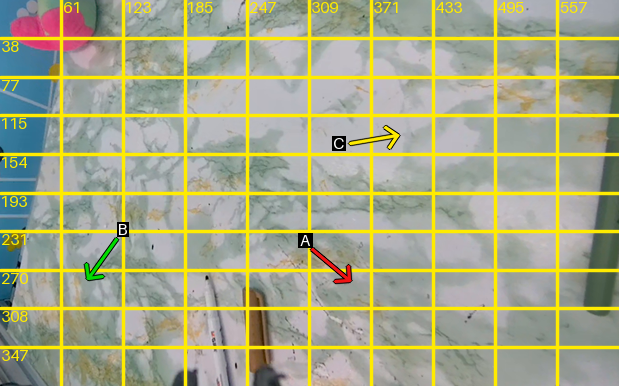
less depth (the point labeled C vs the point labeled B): the point labeled C
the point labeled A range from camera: 13.0 inches
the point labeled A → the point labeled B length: 12.8 inches
